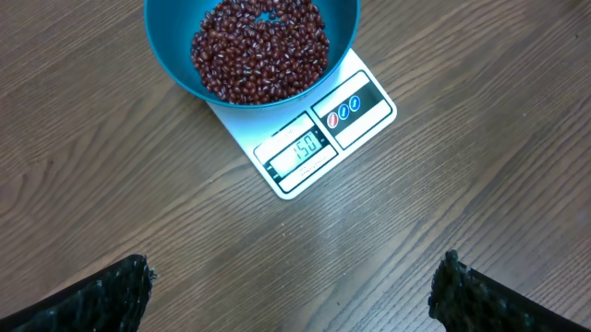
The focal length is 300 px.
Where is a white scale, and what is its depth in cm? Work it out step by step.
Pixel: (298, 136)
Opposite edges: (247, 154), (365, 65)
Size in the image = √((365 − 247)² + (154 − 65)²) = 148 px
Real size ≈ 15.1 cm
Depth = focal length × real size ÷ size in the image = 300 × 15.1 ÷ 148 = 30.6 cm
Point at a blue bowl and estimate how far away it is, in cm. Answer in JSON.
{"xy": [173, 17], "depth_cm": 25.7}
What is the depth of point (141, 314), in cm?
9.2
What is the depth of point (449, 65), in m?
0.33
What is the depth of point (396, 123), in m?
0.32
